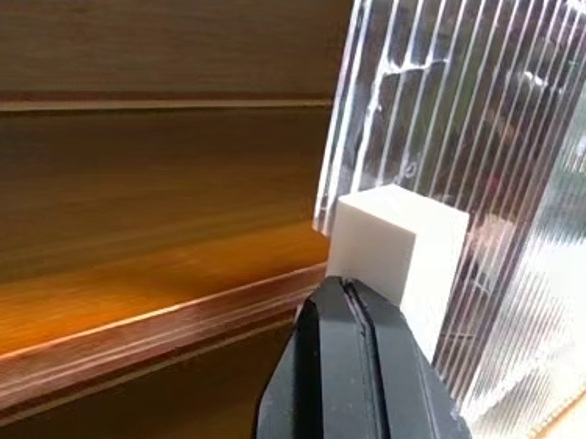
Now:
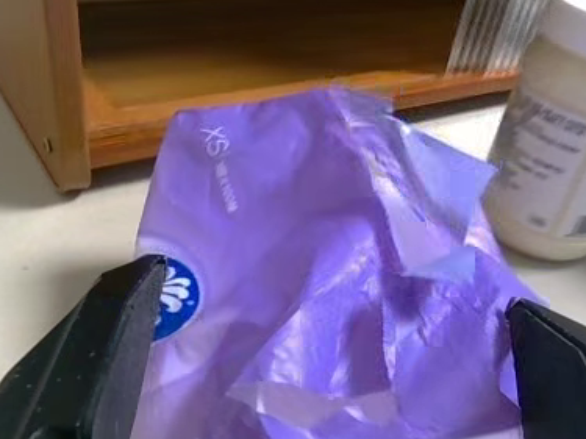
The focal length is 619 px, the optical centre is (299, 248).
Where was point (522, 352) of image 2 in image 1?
on the gripper
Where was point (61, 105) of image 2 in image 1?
out of view
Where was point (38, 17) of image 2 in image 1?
out of view
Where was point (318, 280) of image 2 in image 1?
out of view
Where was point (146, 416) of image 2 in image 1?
out of view
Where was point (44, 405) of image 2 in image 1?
on the gripper
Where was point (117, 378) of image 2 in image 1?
on the gripper
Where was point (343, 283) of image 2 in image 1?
out of view
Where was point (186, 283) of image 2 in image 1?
out of view
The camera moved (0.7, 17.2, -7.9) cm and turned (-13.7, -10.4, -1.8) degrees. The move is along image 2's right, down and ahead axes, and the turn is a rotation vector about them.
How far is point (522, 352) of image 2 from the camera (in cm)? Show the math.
Match in image 1: it moves with the camera, so can't triangulate
Estimated depth ≈ 10.3 cm
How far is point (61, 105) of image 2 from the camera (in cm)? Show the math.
Match in image 1: out of view, so can't triangulate
Estimated depth ≈ 20.2 cm
